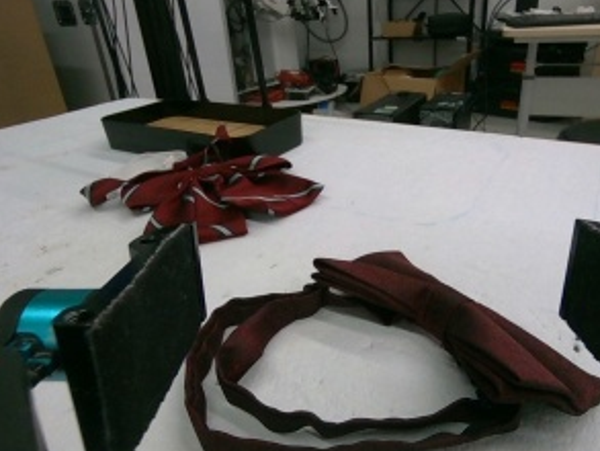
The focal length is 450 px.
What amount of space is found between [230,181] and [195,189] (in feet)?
0.095

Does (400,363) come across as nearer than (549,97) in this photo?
Yes

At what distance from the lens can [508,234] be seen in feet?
0.816

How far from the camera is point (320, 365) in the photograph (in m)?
0.177

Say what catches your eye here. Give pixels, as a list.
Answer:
- bow tie [435, 310]

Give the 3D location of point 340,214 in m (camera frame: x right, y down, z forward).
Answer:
(0.027, -0.007, 0.293)

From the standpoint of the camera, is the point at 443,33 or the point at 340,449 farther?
the point at 443,33

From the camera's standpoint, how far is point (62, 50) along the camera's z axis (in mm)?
2183

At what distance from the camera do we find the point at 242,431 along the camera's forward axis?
0.154m

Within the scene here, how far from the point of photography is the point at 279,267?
0.799 feet

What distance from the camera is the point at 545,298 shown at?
0.645 ft

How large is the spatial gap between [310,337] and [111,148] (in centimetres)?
36.8

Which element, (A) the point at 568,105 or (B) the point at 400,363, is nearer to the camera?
(B) the point at 400,363

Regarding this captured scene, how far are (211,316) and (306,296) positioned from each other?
41 millimetres

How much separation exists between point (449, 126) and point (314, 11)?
159.6cm

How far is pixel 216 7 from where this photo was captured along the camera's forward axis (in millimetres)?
2581

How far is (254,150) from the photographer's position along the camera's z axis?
0.381m

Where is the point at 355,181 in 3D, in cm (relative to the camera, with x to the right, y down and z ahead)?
(4.3, -3.4, 34.0)
